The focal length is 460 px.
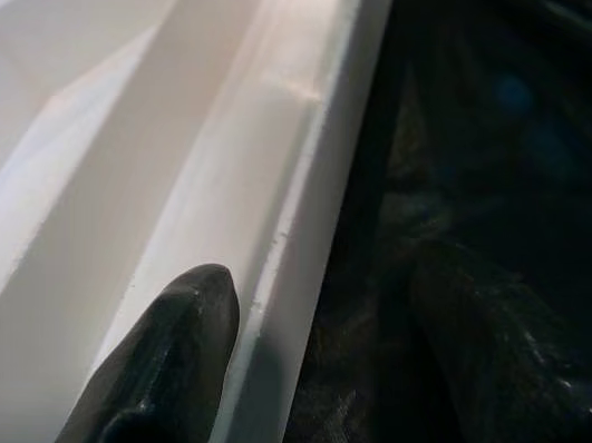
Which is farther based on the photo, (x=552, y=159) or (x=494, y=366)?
(x=552, y=159)

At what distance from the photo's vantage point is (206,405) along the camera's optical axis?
7.4 cm

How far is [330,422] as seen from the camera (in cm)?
10.1

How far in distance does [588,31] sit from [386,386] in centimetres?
13.7

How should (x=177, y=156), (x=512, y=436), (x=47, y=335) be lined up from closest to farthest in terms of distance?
1. (x=512, y=436)
2. (x=47, y=335)
3. (x=177, y=156)

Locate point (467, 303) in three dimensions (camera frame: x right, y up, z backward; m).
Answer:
(0.029, -0.014, -0.077)

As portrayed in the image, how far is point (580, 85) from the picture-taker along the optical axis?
144 mm

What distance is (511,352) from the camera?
65 mm

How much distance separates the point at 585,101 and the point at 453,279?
0.095 m

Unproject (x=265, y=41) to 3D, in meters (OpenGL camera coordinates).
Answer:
(-0.013, 0.075, -0.189)

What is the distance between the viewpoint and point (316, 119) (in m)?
0.132

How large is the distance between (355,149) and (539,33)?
7.9 cm

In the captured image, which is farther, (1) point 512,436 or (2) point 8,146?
(2) point 8,146

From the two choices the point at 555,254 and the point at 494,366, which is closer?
the point at 494,366

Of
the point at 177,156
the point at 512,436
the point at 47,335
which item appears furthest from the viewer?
the point at 177,156

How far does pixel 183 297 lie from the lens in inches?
3.01

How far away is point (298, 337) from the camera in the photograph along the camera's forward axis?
103 millimetres

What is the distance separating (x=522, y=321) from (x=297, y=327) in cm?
4.9

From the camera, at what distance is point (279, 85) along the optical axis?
173 mm

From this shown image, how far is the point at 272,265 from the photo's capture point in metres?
0.096

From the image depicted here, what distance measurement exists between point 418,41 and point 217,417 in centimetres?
14.7

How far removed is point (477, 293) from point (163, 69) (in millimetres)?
136

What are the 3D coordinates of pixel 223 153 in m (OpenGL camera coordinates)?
(-0.026, 0.024, -0.161)
